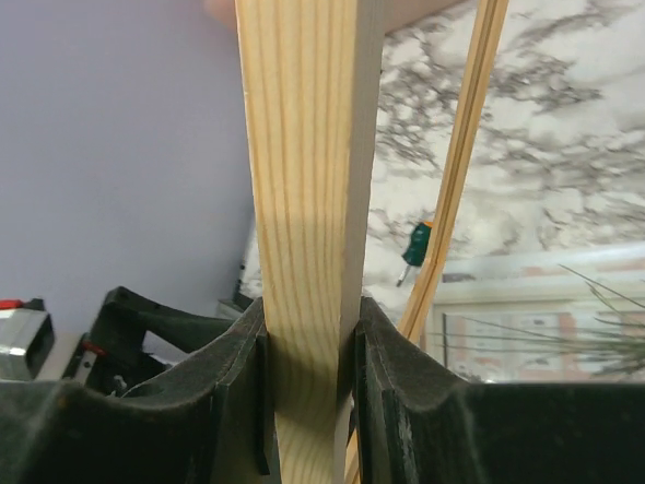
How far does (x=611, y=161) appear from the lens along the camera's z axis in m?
0.438

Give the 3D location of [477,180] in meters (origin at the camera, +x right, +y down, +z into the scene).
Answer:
(0.196, -0.078, 0.540)

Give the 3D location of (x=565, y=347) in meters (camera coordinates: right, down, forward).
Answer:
(0.256, 0.112, 0.439)

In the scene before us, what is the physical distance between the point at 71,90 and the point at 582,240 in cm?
71.6

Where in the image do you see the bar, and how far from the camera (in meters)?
(305, 150), 0.079 meters

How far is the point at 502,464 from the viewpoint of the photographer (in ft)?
0.096

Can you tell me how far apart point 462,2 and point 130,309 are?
0.574 meters

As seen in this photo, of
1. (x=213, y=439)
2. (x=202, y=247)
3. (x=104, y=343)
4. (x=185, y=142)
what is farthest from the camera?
(x=202, y=247)

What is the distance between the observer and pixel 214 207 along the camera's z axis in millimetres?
843

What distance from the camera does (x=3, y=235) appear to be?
62.1cm

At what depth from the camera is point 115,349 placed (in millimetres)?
380

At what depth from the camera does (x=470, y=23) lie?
22.68 inches

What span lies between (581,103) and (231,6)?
0.493m

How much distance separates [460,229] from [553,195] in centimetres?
11.6

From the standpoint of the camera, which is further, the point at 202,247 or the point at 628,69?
the point at 202,247

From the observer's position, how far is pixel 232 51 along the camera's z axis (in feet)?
2.647

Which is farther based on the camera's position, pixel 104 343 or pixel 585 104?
pixel 585 104

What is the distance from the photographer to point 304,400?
0.113 metres
